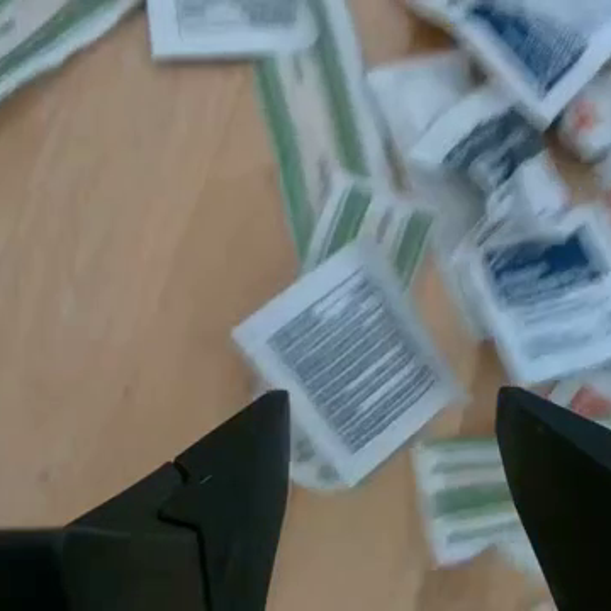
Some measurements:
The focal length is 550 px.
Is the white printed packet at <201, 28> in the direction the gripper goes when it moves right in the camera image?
no
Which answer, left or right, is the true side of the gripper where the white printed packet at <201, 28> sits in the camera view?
left
